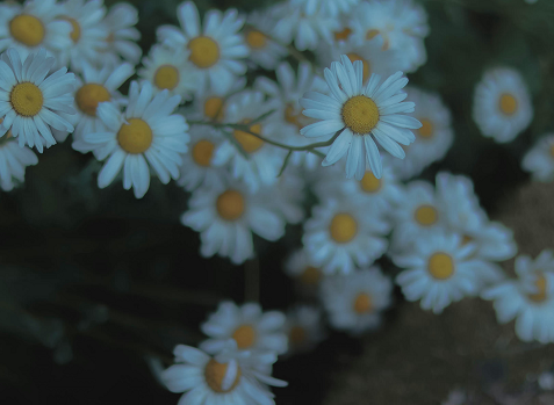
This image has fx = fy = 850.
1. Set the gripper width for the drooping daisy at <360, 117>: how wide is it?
39 millimetres
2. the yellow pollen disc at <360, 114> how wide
13 millimetres
